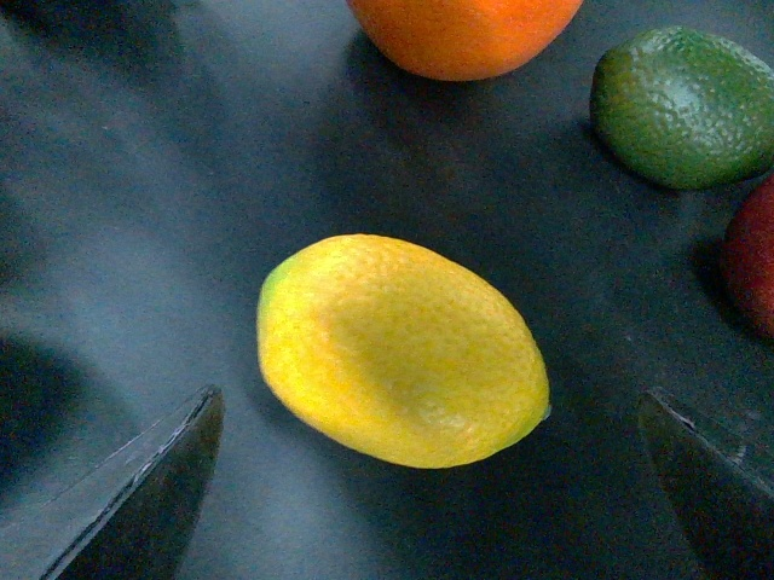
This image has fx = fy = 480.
The breadth of the lemon seen at (399, 351) is about fifty-six millimetres.
The real-world length of the lemon seen at (399, 351) comes to approximately eighty-three millimetres.
Between the orange seen at (466, 29) and the shelf seen at (146, 181), the distance is one hundred twenty-seven millimetres.
